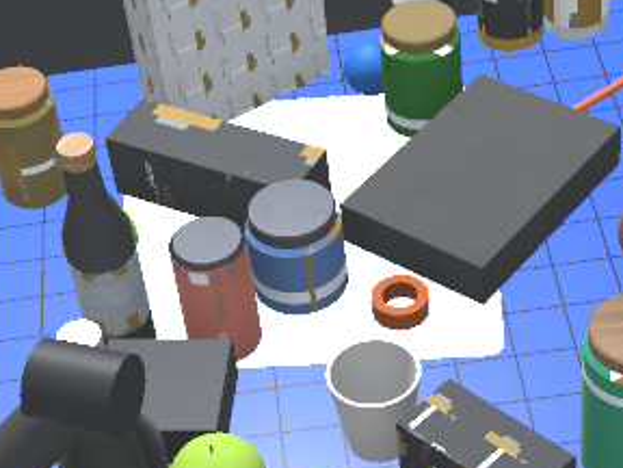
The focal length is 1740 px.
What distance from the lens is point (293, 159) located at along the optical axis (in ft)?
5.287

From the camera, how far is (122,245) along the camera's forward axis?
144.9cm

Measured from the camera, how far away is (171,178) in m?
1.651

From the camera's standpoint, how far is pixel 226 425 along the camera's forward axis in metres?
1.451

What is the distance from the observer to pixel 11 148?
164.5 centimetres

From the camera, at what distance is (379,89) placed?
1.756 metres

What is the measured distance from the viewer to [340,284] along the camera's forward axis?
5.104 ft
